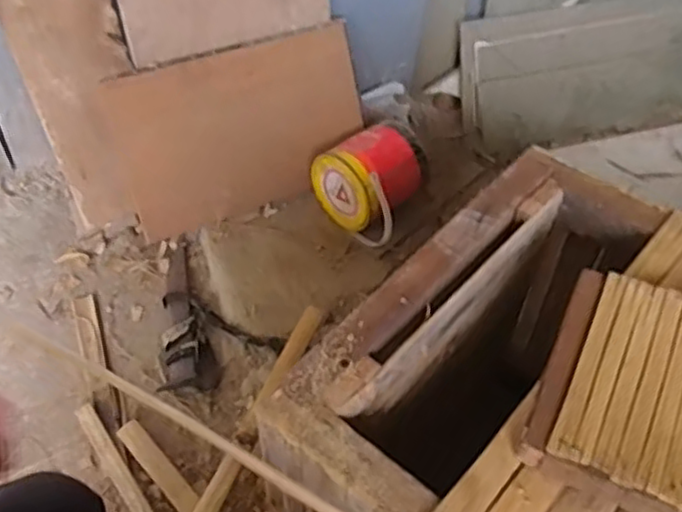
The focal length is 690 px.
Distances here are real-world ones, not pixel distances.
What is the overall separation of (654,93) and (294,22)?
79.6cm

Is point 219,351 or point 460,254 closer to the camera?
point 460,254

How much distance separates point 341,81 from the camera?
4.428 feet

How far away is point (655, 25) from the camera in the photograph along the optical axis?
1509 millimetres

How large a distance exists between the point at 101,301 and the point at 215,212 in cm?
29.7

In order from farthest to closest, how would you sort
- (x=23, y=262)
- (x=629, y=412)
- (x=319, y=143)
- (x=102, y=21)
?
(x=319, y=143) > (x=23, y=262) > (x=102, y=21) > (x=629, y=412)

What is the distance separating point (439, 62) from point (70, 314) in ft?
2.936

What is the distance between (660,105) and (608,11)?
23.2 centimetres

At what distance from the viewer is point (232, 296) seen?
3.939 feet

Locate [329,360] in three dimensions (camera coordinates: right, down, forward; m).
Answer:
(-0.011, 0.096, 0.636)

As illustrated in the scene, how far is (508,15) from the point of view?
142.9 centimetres

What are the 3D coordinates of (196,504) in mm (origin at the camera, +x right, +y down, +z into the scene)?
(-205, 353, 965)

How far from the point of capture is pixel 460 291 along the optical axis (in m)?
0.712

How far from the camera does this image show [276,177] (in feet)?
4.567

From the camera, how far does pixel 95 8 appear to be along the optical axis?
1.100 metres

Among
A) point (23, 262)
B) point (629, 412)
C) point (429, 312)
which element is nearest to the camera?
point (629, 412)

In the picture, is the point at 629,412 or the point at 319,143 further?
the point at 319,143

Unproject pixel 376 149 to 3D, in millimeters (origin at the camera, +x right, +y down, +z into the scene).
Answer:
(63, -193, 1264)

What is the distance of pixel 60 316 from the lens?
1187 mm

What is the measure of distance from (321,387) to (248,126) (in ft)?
2.693

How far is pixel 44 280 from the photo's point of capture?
1225 millimetres

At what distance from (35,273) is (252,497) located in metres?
0.593

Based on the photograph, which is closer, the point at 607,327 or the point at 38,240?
the point at 607,327
